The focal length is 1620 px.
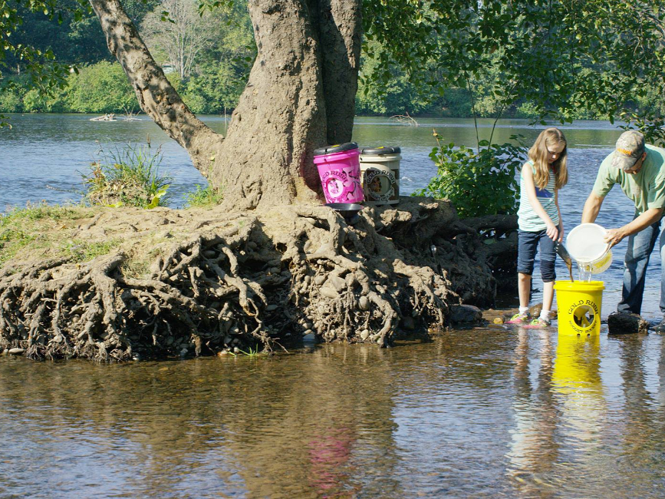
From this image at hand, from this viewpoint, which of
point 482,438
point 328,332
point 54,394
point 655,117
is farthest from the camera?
point 655,117

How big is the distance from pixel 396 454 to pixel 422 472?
53 cm

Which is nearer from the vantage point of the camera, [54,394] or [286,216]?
[54,394]

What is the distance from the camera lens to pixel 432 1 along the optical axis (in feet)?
83.3

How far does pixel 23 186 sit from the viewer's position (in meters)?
41.3

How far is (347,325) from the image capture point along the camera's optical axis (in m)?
14.6

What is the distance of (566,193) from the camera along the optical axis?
42172 mm

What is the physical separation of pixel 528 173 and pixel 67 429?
6247 mm

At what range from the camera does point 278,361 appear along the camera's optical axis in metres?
13.3

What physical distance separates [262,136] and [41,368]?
550 cm

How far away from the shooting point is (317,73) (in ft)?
58.6

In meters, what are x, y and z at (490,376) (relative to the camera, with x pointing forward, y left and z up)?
(12.26, -1.20, -0.96)

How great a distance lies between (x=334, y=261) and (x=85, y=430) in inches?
207

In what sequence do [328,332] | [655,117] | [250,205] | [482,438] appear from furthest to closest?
[655,117], [250,205], [328,332], [482,438]

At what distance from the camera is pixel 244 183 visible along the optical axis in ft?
58.1

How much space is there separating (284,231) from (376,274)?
99 cm

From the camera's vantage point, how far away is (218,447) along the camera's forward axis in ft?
30.8

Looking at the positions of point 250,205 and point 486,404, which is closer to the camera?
point 486,404

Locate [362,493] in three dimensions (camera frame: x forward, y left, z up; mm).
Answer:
(8172, -151, -1229)

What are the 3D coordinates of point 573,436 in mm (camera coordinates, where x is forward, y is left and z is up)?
(9645, -1435, -1113)

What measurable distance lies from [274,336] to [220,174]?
4.39m

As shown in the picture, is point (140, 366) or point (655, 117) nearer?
point (140, 366)

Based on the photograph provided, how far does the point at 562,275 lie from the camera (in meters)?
22.5
